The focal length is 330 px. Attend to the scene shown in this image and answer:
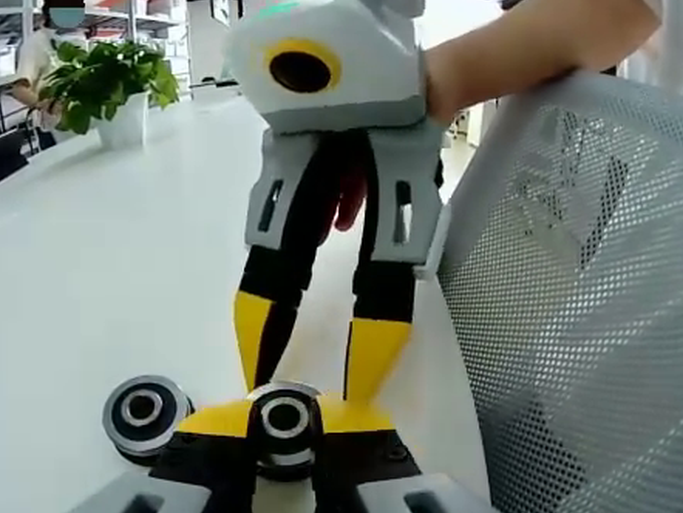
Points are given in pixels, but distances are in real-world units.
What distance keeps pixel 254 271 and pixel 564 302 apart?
0.541 feet

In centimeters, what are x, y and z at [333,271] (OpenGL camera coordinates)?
(-0.6, -1.1, -24.0)

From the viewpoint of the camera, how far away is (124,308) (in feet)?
0.61

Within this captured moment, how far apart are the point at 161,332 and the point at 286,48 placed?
170 millimetres

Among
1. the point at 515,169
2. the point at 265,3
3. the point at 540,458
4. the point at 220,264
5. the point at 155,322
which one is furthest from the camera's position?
the point at 220,264

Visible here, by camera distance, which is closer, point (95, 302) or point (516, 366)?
point (516, 366)

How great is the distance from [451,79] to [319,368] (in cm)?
19.1

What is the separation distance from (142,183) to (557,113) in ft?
1.63

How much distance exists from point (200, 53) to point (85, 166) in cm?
482.3

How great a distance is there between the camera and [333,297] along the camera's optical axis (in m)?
0.21

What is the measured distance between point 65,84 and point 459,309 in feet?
2.78

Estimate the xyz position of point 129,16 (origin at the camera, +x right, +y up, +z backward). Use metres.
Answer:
(-2.094, 2.539, -2.154)

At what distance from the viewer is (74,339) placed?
0.509 feet

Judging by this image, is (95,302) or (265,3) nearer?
(265,3)

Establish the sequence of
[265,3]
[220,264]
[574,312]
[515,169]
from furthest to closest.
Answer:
[220,264], [515,169], [574,312], [265,3]

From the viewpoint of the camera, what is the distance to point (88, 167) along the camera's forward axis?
1.644 feet

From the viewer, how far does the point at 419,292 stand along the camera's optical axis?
0.731 feet

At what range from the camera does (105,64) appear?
491 millimetres

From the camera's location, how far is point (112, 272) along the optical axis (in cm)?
21.8

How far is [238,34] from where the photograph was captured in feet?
0.30

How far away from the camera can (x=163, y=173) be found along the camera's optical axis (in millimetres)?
434

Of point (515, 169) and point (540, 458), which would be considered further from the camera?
point (515, 169)

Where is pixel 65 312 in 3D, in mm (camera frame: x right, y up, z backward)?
(-198, -43, -173)
